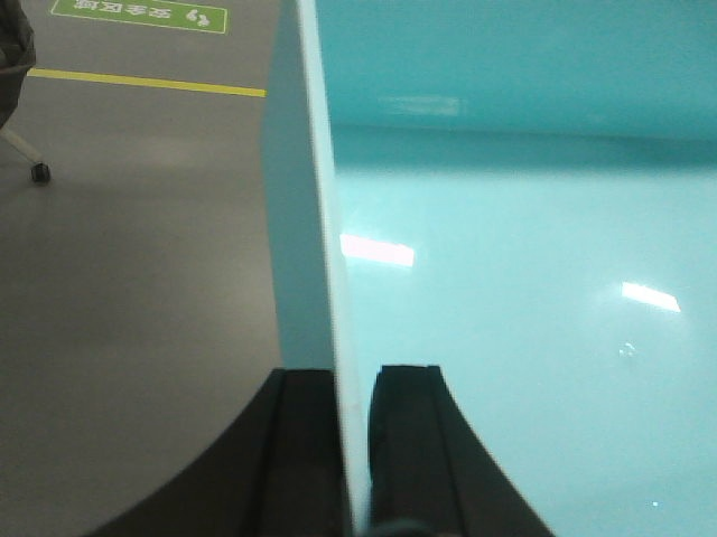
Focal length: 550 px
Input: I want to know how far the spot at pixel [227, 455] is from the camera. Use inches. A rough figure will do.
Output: About 3 inches.
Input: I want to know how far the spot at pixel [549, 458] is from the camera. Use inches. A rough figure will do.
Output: About 9 inches.
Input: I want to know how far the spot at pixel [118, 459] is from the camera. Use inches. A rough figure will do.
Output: About 49 inches.
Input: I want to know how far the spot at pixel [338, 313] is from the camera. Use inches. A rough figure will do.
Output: About 5 inches.
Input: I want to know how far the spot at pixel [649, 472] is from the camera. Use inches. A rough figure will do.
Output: About 9 inches.
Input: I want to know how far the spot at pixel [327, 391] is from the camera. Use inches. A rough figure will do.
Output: About 4 inches.
